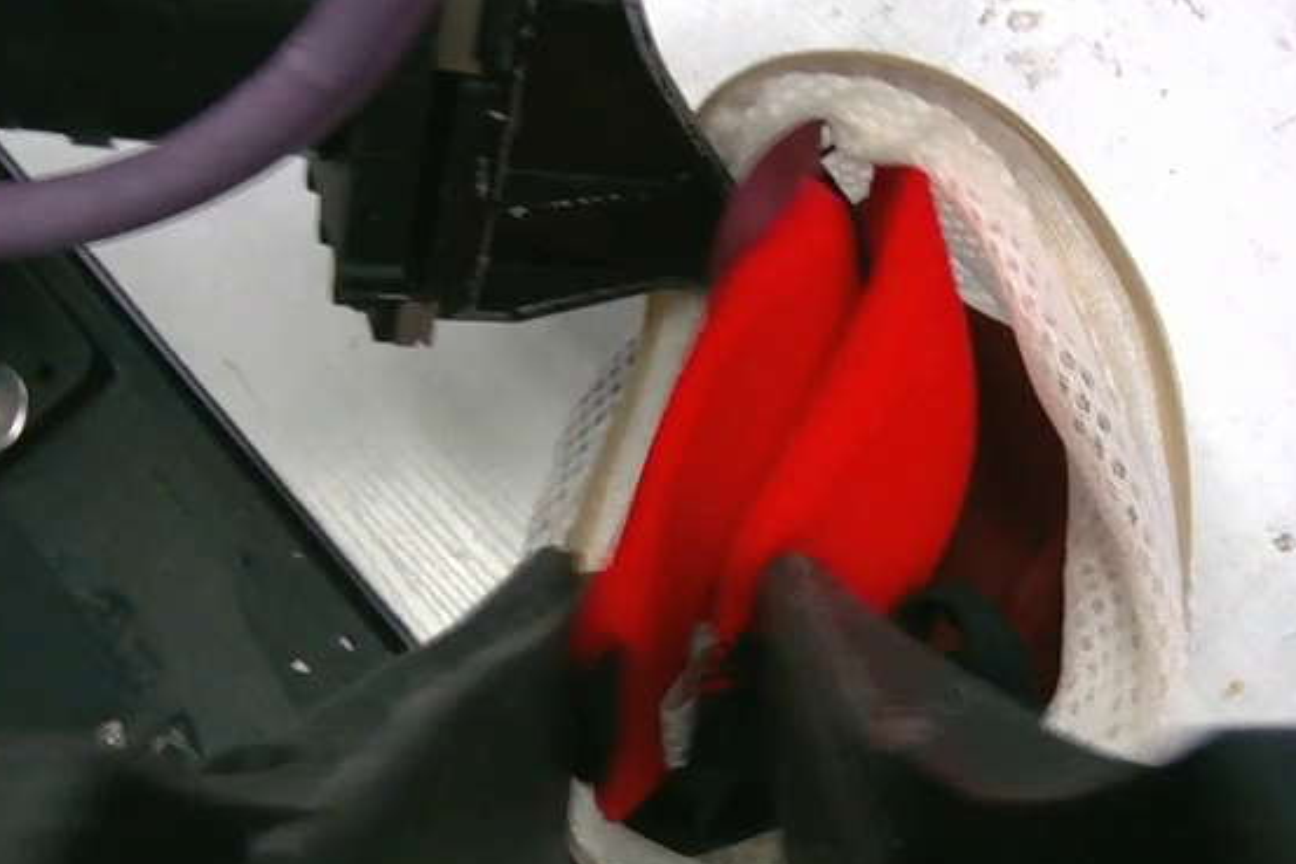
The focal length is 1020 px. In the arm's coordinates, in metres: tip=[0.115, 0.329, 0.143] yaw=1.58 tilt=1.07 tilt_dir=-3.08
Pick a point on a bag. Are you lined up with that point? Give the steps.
Bag: at (1062, 314)
Where the gripper would land, going straight down: (672, 567)
Offset right in the image ≈ 0.072 m
Offset up in the image ≈ 0.053 m
Image right, in the arm's axes = (cos(yaw), sin(yaw)) = (cos(1.58), sin(1.58)) = (-0.009, 1.000)
Image up, in the arm's axes = (-sin(yaw), cos(yaw)) = (-1.000, -0.009)
Move = offset right × image right + offset up × image up = 0.072 × (-0.009, 1.000) + 0.053 × (-1.000, -0.009) = (-0.054, 0.072) m
Target = tip + move = (0.115, 0.329) + (-0.054, 0.072) = (0.061, 0.401) m
Length of the move = √((-0.054)² + 0.072²) = 0.090 m
Lined up (within 0.02 m)? 0.090 ≥ 0.02, so no
